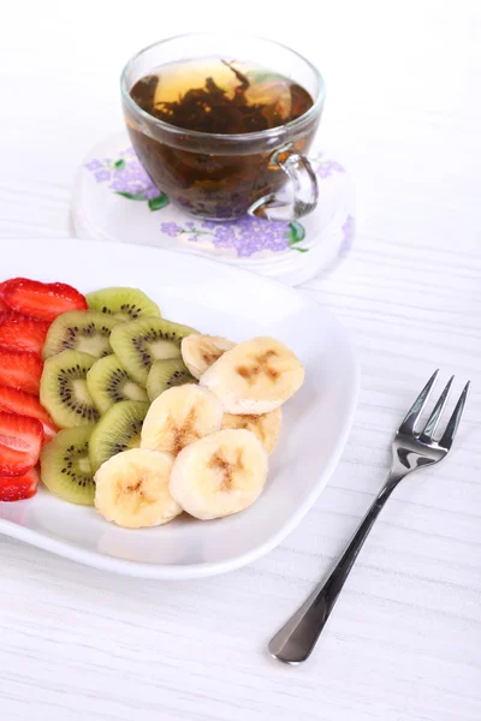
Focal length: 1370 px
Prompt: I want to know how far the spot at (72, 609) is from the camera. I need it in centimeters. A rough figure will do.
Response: Somewhere near 52 cm.

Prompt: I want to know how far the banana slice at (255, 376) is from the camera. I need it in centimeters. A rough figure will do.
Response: Somewhere near 56 cm.

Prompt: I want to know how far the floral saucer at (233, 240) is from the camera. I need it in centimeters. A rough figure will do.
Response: Somewhere near 70 cm.

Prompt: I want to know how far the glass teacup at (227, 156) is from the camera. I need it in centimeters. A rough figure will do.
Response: Somewhere near 66 cm.

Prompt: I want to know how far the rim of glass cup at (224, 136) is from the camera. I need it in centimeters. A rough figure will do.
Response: Somewhere near 65 cm.

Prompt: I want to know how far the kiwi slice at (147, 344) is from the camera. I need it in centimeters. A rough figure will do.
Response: Somewhere near 59 cm.

